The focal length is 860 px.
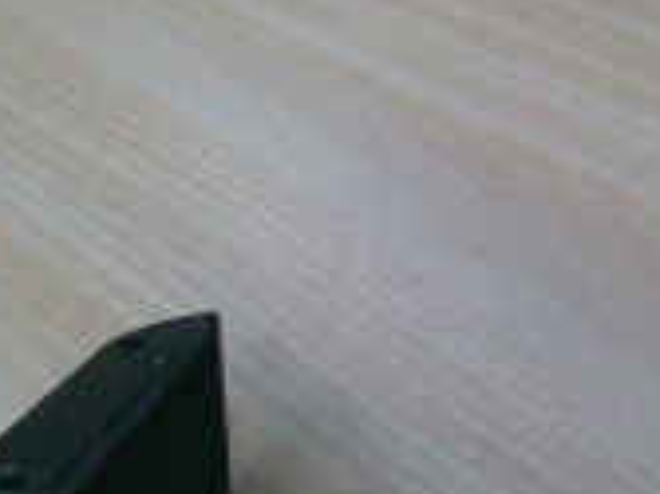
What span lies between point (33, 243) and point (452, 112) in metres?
0.06

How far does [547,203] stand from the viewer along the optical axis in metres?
0.12

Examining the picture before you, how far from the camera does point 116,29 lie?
0.499ft

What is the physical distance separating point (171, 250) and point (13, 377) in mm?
26

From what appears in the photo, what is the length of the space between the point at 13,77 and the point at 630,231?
3.96 inches

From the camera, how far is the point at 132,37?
0.15 metres

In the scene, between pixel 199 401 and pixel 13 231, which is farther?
pixel 13 231

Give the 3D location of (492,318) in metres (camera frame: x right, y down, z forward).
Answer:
(0.022, 0.010, 0.114)

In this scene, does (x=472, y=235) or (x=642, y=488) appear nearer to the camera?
(x=642, y=488)

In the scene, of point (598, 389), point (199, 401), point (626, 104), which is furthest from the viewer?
point (626, 104)

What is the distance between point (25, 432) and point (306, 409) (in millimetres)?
48

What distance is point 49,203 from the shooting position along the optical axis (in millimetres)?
135

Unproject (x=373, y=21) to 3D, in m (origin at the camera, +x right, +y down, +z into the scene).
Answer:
(0.008, -0.037, 0.146)

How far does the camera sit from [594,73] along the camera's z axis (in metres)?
0.13

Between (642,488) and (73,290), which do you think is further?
(73,290)

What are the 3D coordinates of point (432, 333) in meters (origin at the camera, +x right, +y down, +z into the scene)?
(0.014, 0.012, 0.115)

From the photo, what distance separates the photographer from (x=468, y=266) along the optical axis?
0.12 meters

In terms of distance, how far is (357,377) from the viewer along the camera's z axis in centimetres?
11.3

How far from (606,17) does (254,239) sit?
0.07 meters

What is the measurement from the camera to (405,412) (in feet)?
0.36

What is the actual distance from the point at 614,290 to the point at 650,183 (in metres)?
0.02

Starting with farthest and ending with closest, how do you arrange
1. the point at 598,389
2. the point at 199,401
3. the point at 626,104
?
the point at 626,104
the point at 598,389
the point at 199,401

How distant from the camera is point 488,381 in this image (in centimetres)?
11.0
